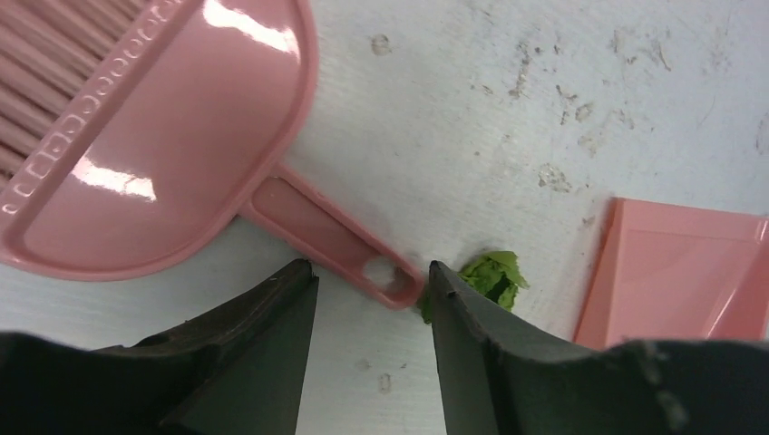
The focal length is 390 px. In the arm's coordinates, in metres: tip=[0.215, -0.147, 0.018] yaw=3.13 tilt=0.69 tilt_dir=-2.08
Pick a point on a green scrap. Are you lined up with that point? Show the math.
Green scrap: at (491, 277)
Going straight down, the gripper lands at: (360, 257)
Gap right in the picture ≈ 0.054 m
Gap up in the picture ≈ -0.012 m
Picture right, in the arm's axes = (cos(yaw), sin(yaw)) = (cos(3.13), sin(3.13)) = (-1.000, 0.012)
Picture up, in the arm's axes = (-sin(yaw), cos(yaw)) = (-0.012, -1.000)
Move = gap right × picture right + gap up × picture up = 0.054 × (-1.000, 0.012) + (-0.012) × (-0.012, -1.000) = (-0.054, 0.013) m
New position = tip + move = (0.215, -0.147) + (-0.054, 0.013) = (0.161, -0.134) m
Distance to move = √((-0.054)² + 0.013²) = 0.056 m
Lined up (within 0.02 m)? 0.056 ≥ 0.02, so no
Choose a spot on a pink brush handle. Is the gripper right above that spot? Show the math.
Pink brush handle: at (364, 263)
Going straight down, the gripper lands at: (360, 257)
Gap right in the picture ≈ 0.001 m
Gap up in the picture ≈ -0.003 m
Picture right, in the arm's axes = (cos(yaw), sin(yaw)) = (cos(3.13), sin(3.13)) = (-1.000, 0.012)
Picture up, in the arm's axes = (-sin(yaw), cos(yaw)) = (-0.012, -1.000)
Move = gap right × picture right + gap up × picture up = 0.001 × (-1.000, 0.012) + (-0.003) × (-0.012, -1.000) = (-0.001, 0.003) m
New position = tip + move = (0.215, -0.147) + (-0.001, 0.003) = (0.214, -0.144) m
Distance to move = √((-0.001)² + 0.003²) = 0.003 m
Lined up (within 0.02 m)? 0.003 < 0.02, so yes
